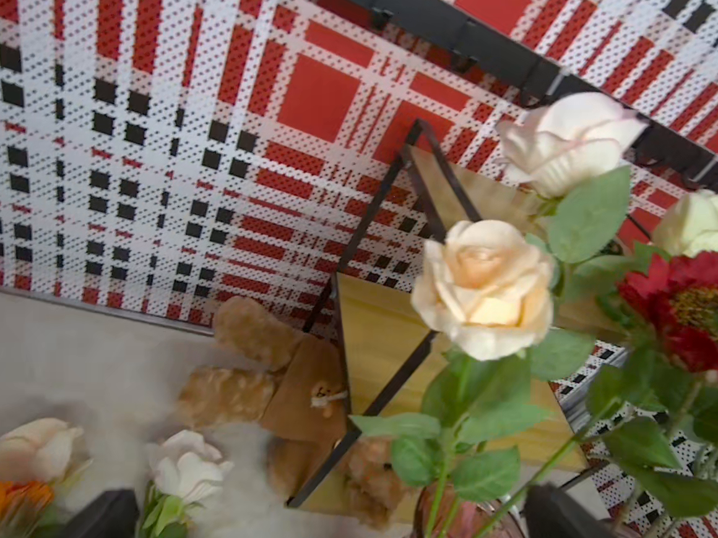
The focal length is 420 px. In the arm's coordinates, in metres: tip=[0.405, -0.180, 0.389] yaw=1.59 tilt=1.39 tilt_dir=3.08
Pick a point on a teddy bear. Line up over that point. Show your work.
Teddy bear: at (291, 397)
Going straight down, the gripper lands: below the picture
Error right in the picture ~ 0.085 m
Error up in the picture ~ 0.247 m
Picture right, in the arm's axes = (cos(yaw), sin(yaw)) = (cos(1.59), sin(1.59)) = (-0.019, 1.000)
Picture up, in the arm's axes = (-sin(yaw), cos(yaw)) = (-1.000, -0.019)
Move = error right * picture right + error up * picture up = 0.085 * (-0.019, 1.000) + 0.247 * (-1.000, -0.019) = (-0.249, 0.080) m
Goal = tip + move = (0.405, -0.180) + (-0.249, 0.080) = (0.156, -0.100) m
Distance to move = sqrt((-0.249)**2 + 0.080**2) = 0.262 m
Lined up before moving (within 0.02 m)? 0.262 >= 0.02, so no
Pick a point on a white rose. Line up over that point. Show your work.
White rose: at (481, 289)
Going straight down, the gripper lands: below the picture
Error right in the picture ~ 0.074 m
Error up in the picture ~ 0.102 m
Picture right, in the arm's axes = (cos(yaw), sin(yaw)) = (cos(1.59), sin(1.59)) = (-0.019, 1.000)
Picture up, in the arm's axes = (-sin(yaw), cos(yaw)) = (-1.000, -0.019)
Move = error right * picture right + error up * picture up = 0.074 * (-0.019, 1.000) + 0.102 * (-1.000, -0.019) = (-0.103, 0.072) m
Goal = tip + move = (0.405, -0.180) + (-0.103, 0.072) = (0.302, -0.108) m
Distance to move = sqrt((-0.103)**2 + 0.072**2) = 0.126 m
Lined up before moving (within 0.02 m)? 0.126 >= 0.02, so no
